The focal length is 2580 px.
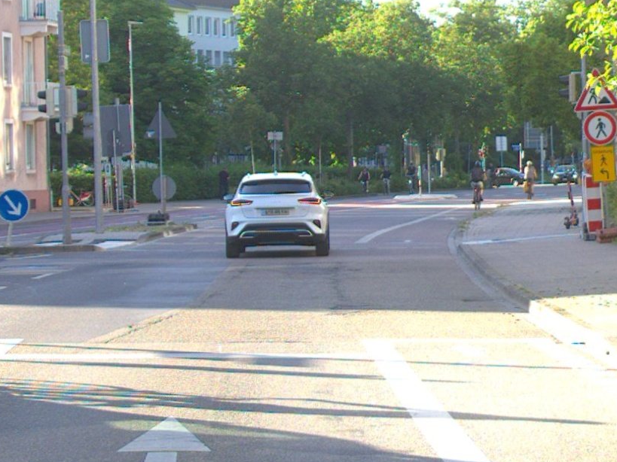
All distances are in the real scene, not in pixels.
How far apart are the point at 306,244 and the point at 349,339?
20.3m

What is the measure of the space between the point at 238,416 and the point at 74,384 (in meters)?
2.93

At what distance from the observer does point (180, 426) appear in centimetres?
1594

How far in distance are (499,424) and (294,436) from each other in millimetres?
1433

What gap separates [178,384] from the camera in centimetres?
1917

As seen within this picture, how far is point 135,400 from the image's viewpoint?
17.8m

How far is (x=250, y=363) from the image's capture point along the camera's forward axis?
823 inches

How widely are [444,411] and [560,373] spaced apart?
3.19 meters

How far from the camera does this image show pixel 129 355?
856 inches

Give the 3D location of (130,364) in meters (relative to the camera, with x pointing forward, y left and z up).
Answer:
(20.78, 1.43, -1.07)

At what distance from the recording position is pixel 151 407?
1711 cm

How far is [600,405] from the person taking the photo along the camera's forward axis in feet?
56.6

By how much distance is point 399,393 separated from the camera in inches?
718

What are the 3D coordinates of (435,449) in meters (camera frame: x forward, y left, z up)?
(14.51, -0.71, -1.22)

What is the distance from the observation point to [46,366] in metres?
20.9

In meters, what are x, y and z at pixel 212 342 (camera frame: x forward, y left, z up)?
(23.83, 0.89, -1.02)
